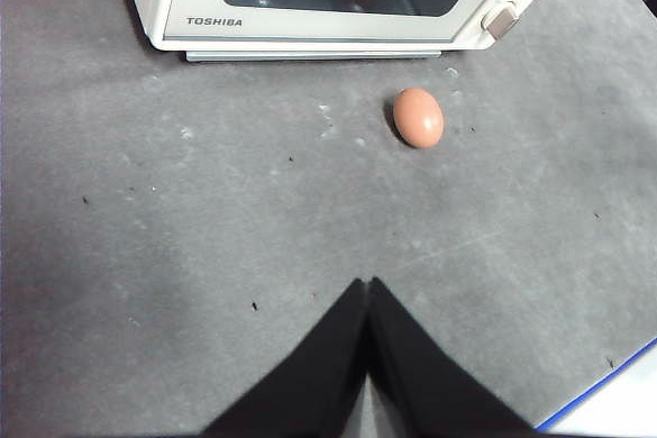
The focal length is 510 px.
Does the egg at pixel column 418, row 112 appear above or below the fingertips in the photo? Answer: above
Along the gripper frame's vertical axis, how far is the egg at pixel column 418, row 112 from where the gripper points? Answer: 45mm down
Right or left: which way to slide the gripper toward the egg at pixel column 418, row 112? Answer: right
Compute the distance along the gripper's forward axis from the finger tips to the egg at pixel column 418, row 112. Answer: 353mm
